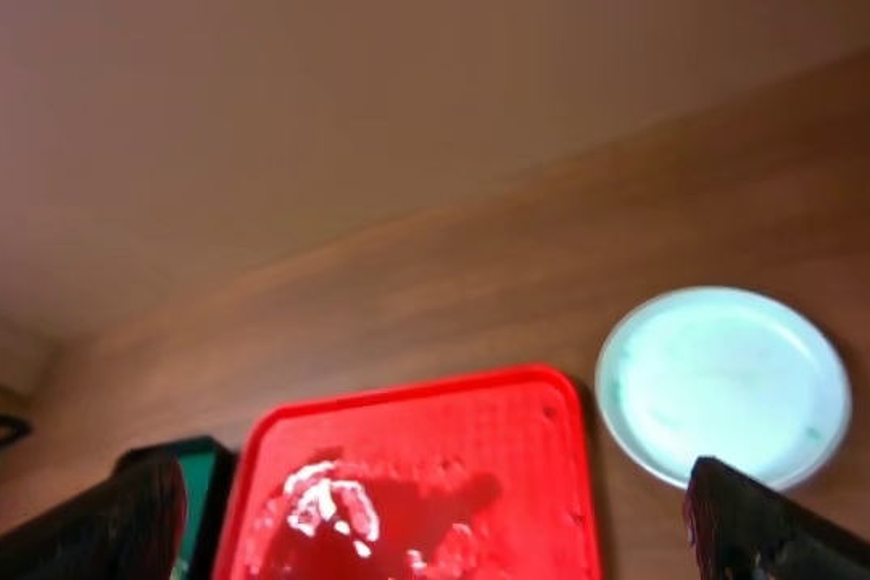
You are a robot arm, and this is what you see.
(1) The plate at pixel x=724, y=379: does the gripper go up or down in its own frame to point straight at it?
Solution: It's down.
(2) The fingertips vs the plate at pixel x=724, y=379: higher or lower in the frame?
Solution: The fingertips are lower in the frame.
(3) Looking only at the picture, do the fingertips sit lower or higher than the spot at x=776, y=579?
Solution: The fingertips are higher in the picture.
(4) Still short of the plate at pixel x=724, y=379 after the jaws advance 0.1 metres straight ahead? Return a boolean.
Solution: true
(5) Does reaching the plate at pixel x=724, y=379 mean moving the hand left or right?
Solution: Looks like right.
